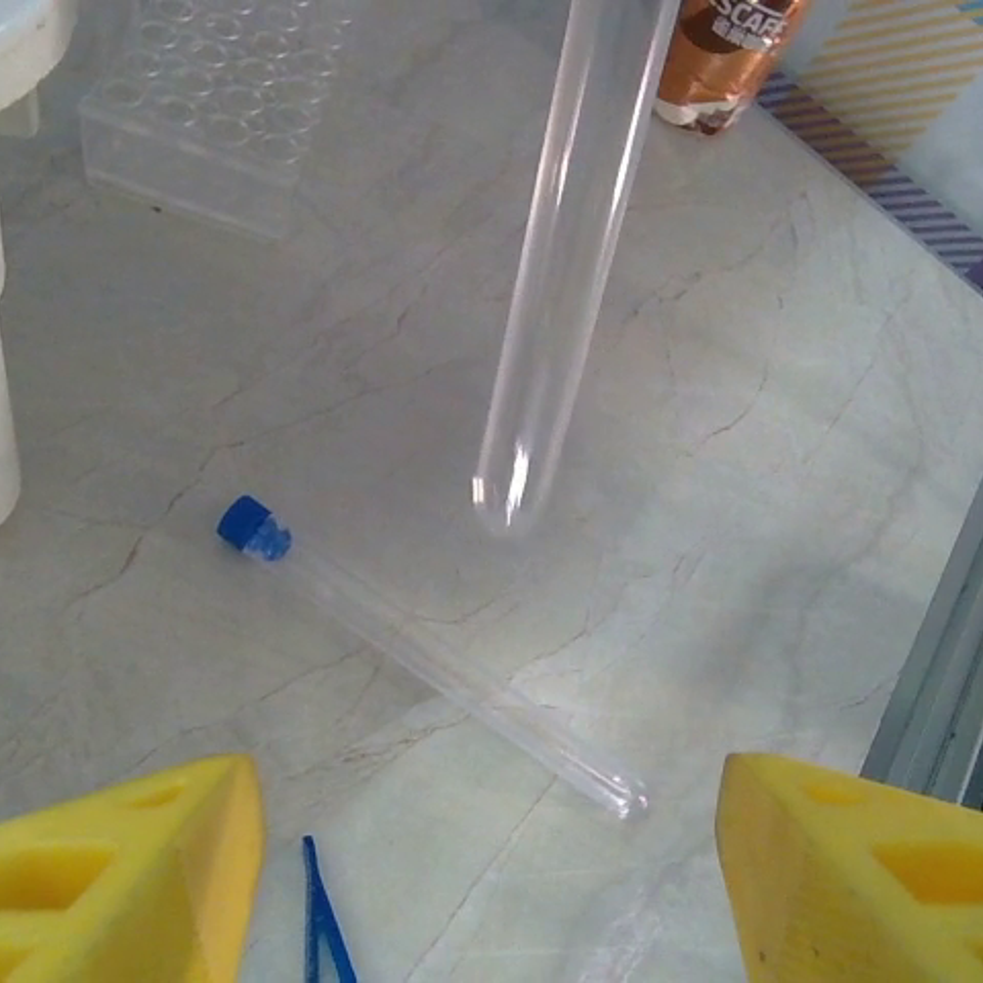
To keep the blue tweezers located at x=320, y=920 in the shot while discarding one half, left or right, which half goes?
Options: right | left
right

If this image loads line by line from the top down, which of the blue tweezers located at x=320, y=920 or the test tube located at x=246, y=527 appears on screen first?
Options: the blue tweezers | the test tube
the test tube

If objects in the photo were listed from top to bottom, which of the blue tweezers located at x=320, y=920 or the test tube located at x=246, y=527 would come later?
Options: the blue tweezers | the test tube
the blue tweezers

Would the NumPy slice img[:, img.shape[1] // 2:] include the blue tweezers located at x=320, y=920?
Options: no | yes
no

